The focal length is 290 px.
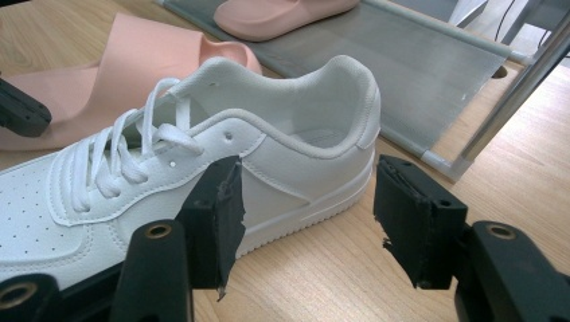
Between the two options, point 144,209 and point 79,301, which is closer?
point 79,301

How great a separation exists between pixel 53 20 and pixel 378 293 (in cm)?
51.2

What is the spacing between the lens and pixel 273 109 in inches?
8.39

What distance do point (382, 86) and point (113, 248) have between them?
298mm

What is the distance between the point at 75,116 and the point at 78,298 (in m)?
0.227

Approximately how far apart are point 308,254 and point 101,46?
14.22 inches

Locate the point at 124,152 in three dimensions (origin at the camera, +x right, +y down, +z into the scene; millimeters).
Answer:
(-83, -5, 152)

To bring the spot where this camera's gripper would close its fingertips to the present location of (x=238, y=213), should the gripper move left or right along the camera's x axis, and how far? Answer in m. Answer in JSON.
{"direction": "left", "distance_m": 0.023}

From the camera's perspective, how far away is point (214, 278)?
0.074m

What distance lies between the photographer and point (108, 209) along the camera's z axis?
146 millimetres

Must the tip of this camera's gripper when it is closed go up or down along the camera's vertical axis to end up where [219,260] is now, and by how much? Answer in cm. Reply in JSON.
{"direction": "down", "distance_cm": 1.7}

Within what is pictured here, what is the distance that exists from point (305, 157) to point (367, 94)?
54mm

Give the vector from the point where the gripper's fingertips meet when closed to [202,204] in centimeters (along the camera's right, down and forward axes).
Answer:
(-2.9, 0.3, -3.9)

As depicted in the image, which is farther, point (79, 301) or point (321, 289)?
point (321, 289)

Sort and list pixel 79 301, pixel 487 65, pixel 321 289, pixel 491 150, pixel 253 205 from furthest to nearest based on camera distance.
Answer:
pixel 487 65 → pixel 491 150 → pixel 321 289 → pixel 253 205 → pixel 79 301

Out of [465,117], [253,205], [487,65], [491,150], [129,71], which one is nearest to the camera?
[253,205]

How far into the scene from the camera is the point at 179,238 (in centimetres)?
6.6

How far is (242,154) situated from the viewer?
0.481ft

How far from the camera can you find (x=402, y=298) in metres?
0.188

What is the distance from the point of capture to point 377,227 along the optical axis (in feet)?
0.721

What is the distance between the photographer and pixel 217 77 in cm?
17.1

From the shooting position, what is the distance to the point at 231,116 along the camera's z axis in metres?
0.142

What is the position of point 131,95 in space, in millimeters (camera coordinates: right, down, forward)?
(-123, -53, 234)

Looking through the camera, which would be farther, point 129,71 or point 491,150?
point 491,150

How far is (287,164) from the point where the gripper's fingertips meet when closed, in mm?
47

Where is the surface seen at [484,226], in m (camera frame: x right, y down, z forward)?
(0.047, 0.015, 0.068)

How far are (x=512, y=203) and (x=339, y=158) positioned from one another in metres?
0.176
